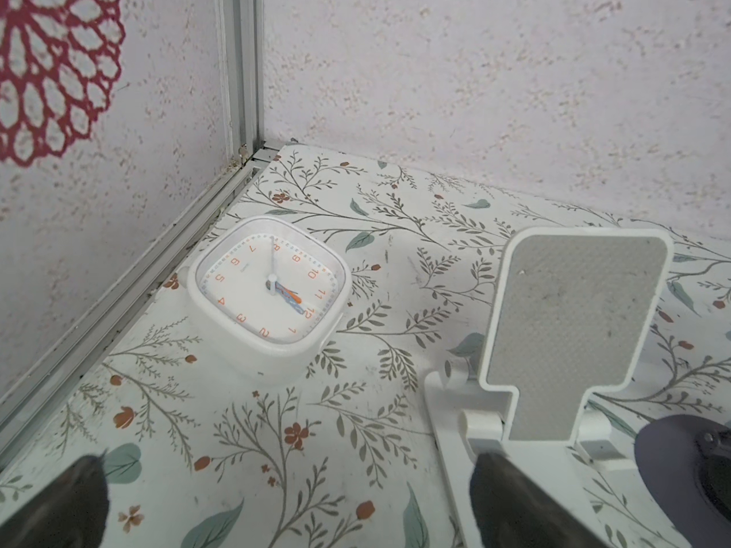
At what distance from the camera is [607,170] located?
1.373 ft

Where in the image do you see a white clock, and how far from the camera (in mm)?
[269,296], 228 mm

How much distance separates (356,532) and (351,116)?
14.91 inches

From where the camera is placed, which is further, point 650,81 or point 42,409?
point 650,81

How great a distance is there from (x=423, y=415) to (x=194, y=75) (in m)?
0.35

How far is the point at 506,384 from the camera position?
6.85 inches

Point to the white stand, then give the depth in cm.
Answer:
(572, 325), 16.8 cm

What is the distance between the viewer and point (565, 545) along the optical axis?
0.07 metres

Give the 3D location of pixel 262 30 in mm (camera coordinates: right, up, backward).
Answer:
(-114, 251, -399)

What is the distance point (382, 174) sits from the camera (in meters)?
0.40

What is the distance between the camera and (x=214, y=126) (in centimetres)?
39.9

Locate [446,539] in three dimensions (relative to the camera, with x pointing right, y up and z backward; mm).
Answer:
(34, -112, -187)

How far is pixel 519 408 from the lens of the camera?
180 mm

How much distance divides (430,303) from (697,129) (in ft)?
0.96

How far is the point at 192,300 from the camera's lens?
0.672 feet

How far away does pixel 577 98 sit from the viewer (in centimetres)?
38.3

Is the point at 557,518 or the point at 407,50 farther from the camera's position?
the point at 407,50

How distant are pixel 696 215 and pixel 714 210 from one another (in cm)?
1.3

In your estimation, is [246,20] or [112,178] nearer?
[112,178]
